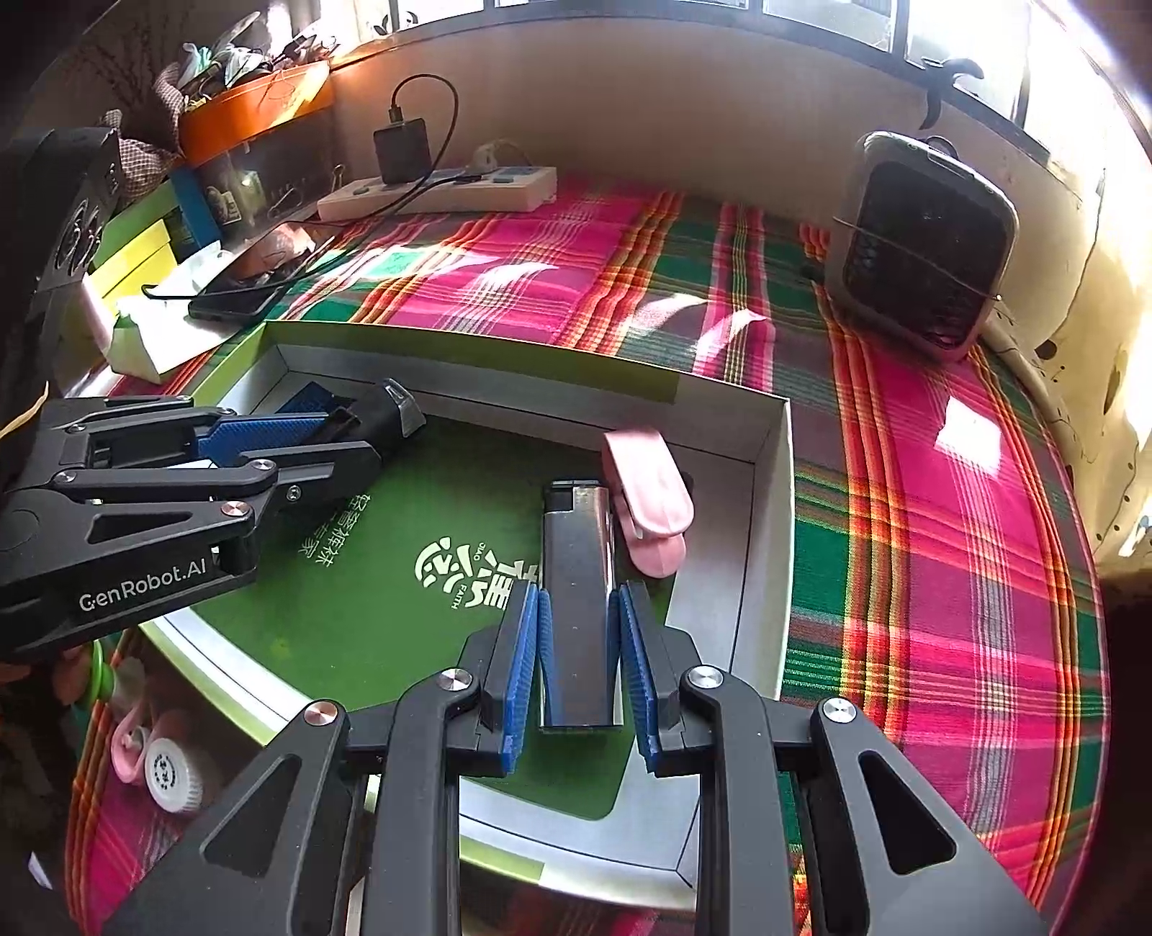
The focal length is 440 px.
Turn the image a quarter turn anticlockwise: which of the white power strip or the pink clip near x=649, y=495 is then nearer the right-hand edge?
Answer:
the pink clip
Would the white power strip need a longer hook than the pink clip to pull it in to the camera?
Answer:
yes
